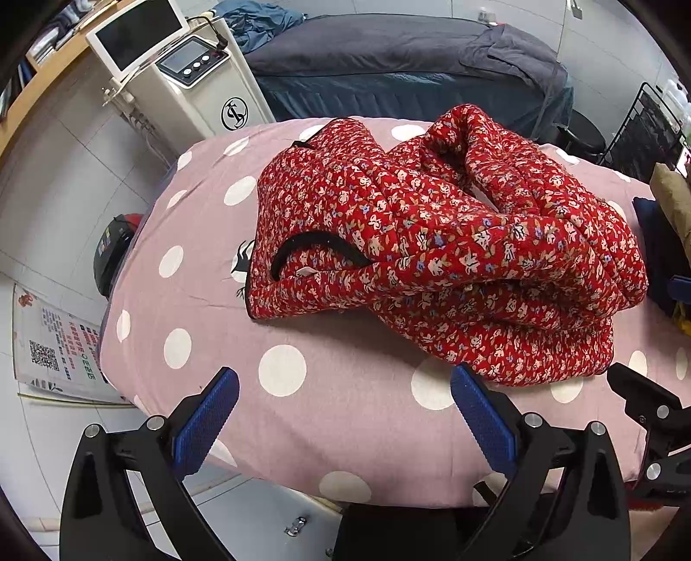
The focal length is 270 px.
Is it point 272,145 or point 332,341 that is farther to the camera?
point 272,145

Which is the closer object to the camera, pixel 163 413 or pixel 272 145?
pixel 163 413

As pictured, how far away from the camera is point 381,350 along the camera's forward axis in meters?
0.339

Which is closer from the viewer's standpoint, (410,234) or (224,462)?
(410,234)

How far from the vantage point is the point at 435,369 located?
0.317 m

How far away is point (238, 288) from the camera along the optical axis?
412 mm

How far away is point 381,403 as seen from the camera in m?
0.314

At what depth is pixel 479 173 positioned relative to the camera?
0.723 feet

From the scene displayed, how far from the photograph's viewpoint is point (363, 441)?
0.299 metres

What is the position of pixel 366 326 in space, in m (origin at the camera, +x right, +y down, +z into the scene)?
(0.029, 0.048, 0.355)

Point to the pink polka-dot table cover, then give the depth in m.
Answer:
(328,414), 0.319 m

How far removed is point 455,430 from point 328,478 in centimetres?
17.8

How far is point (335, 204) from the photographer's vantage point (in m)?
0.251

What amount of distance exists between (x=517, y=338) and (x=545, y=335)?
4.9 cm

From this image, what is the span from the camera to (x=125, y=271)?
1.647ft

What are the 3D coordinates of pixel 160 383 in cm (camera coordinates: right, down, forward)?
(-33.2, 16.8, 37.2)

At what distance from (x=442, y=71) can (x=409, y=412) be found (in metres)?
1.136

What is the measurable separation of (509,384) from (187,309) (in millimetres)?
512

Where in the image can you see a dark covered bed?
(410, 65)
